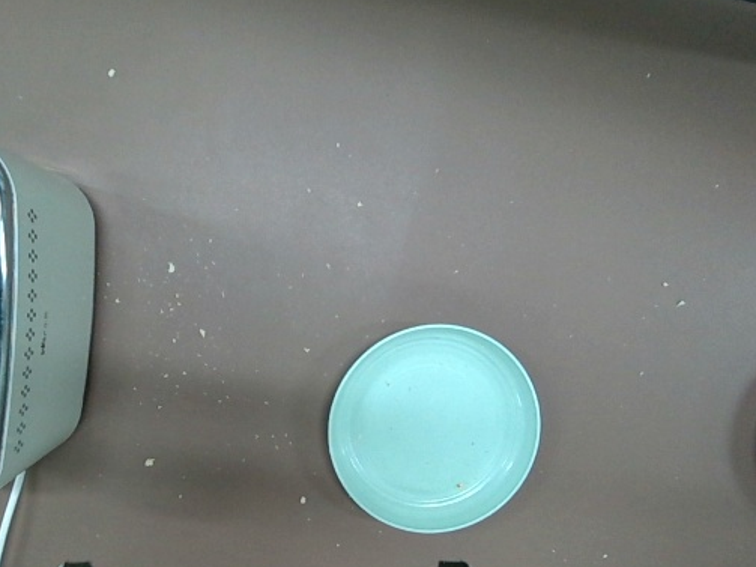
Question: Confirm or deny: the blue plate at (435, 415) is wider than 0.3 m. Answer yes or no.
Answer: no

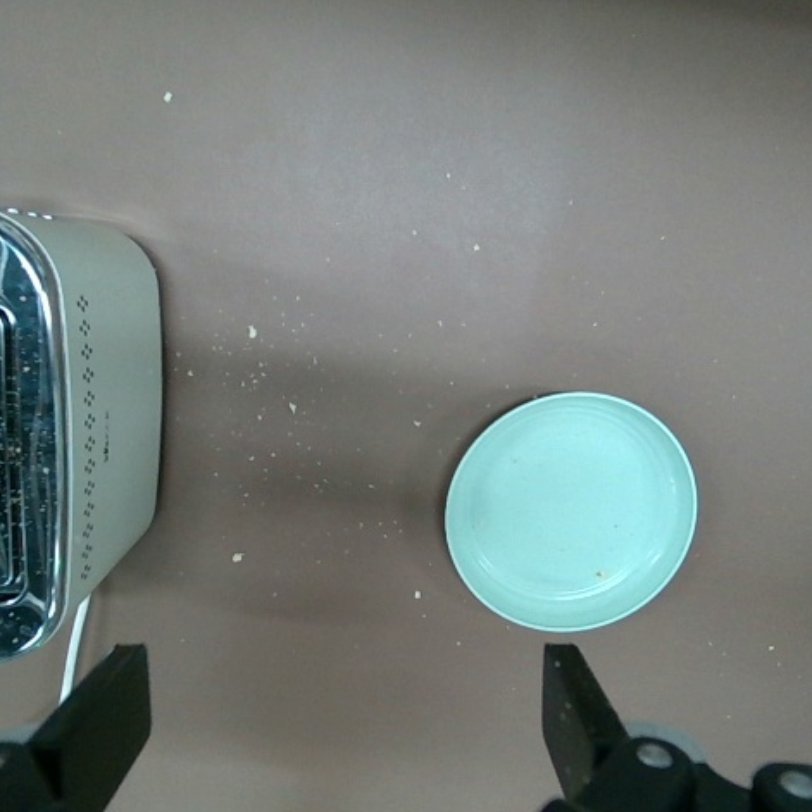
Question: Confirm or deny: the mint-green plate at (574, 500) is wider than 0.3 m. Answer yes or no.
Answer: no

